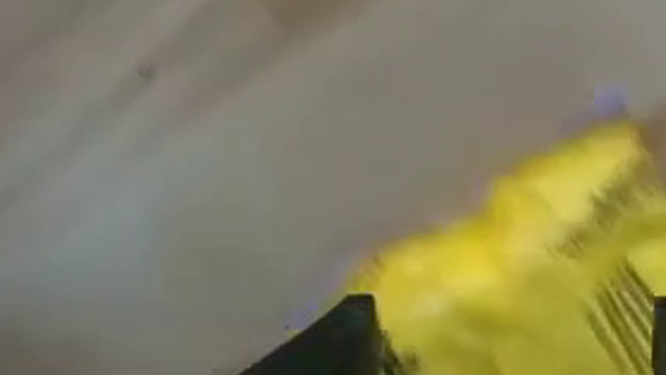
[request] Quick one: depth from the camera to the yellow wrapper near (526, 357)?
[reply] ~136 mm
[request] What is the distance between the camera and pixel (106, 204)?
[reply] ~150 mm
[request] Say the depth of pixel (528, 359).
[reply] ~136 mm
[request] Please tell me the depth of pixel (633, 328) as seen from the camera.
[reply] ~134 mm
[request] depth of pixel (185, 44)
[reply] ~137 mm
